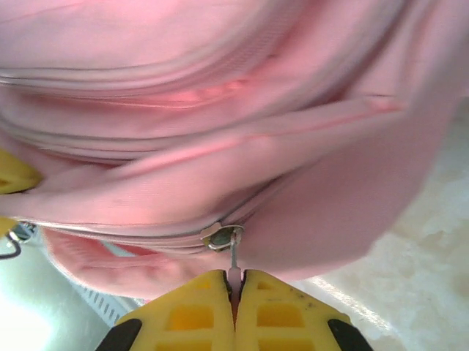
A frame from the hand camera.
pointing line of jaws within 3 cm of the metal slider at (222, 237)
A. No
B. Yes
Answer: B
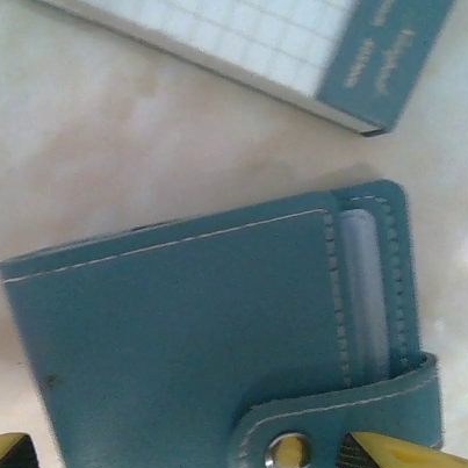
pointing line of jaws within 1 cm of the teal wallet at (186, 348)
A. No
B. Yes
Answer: A
